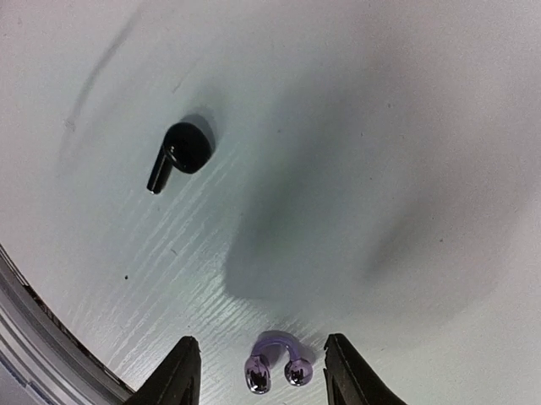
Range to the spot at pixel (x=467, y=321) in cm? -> 10.1
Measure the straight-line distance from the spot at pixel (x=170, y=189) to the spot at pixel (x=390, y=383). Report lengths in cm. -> 13.5
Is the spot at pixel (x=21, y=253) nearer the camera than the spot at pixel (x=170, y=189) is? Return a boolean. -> False
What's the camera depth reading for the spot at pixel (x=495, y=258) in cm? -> 9.4
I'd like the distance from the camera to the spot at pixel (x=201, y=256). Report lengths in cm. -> 11.3
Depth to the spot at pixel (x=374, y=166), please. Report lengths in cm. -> 9.6
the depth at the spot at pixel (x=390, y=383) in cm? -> 11.3
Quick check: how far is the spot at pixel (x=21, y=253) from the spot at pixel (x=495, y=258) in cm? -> 25.2
